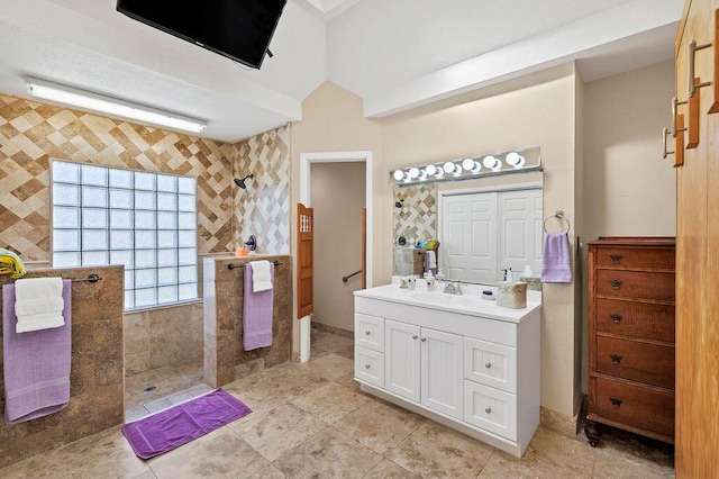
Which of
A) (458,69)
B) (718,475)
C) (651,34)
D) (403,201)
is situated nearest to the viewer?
(718,475)

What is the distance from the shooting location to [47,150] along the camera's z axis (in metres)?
2.92

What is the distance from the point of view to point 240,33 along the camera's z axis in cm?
219

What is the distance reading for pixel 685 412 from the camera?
113 cm

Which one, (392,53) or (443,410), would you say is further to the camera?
(392,53)

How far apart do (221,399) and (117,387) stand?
2.50 ft

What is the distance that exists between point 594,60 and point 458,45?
932mm

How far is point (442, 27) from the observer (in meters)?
2.48

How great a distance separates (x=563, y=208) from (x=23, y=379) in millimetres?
3639

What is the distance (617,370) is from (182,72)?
371 centimetres

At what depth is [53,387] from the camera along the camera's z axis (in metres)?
2.07

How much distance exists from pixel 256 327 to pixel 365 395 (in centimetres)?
122

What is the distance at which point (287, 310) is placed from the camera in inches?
141

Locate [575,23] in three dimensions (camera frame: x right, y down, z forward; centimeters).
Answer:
(142, -142, 214)

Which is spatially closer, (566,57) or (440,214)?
(566,57)

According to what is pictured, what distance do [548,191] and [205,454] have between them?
9.59ft

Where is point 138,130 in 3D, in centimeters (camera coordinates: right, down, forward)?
(-234, -115, 346)

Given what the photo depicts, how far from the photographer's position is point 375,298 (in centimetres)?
268

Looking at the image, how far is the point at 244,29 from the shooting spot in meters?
2.19

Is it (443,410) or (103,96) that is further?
(103,96)

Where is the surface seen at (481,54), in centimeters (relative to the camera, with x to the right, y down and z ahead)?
(94, -143, 253)

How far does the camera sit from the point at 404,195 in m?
3.13

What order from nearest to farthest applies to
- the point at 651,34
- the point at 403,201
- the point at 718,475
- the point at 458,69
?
1. the point at 718,475
2. the point at 651,34
3. the point at 458,69
4. the point at 403,201
